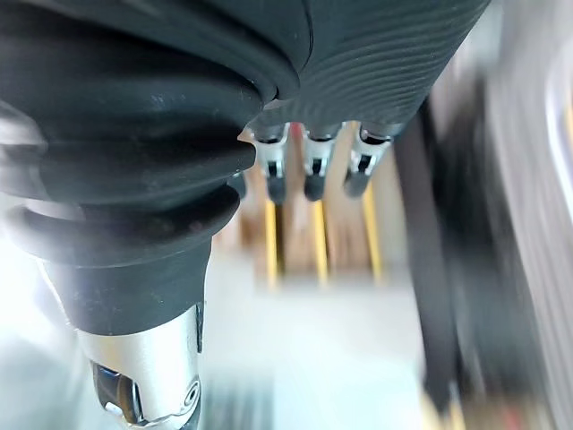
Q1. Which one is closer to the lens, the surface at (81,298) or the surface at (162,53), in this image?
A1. surface at (162,53)

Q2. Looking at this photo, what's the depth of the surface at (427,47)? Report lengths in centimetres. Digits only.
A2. 6.0

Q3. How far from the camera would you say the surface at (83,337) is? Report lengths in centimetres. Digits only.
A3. 8.2

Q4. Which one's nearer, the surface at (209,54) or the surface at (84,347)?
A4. surface at (209,54)

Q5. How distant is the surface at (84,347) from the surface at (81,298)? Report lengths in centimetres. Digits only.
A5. 2.4

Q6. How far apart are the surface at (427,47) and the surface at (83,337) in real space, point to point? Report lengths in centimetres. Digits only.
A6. 12.0

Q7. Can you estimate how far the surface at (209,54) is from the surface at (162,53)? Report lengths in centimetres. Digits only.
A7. 0.8

